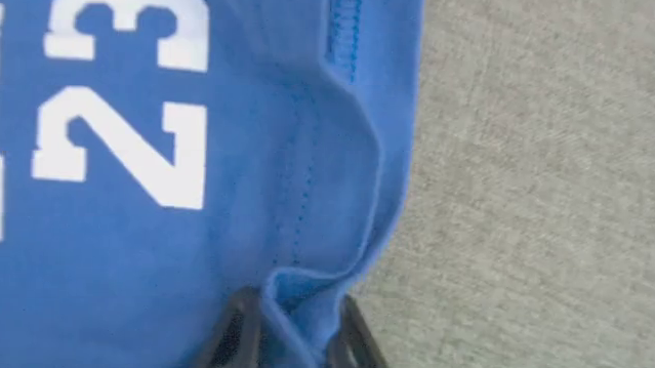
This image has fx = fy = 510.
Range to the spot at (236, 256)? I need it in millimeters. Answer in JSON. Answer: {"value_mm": 96}
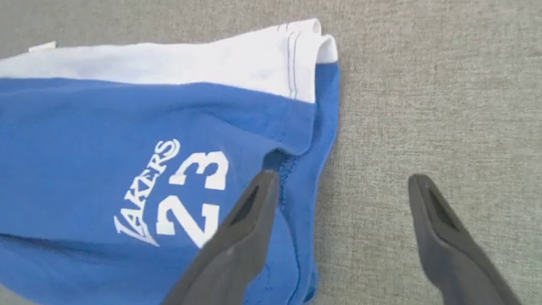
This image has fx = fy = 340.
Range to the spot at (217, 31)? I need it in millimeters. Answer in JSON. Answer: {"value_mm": 184}
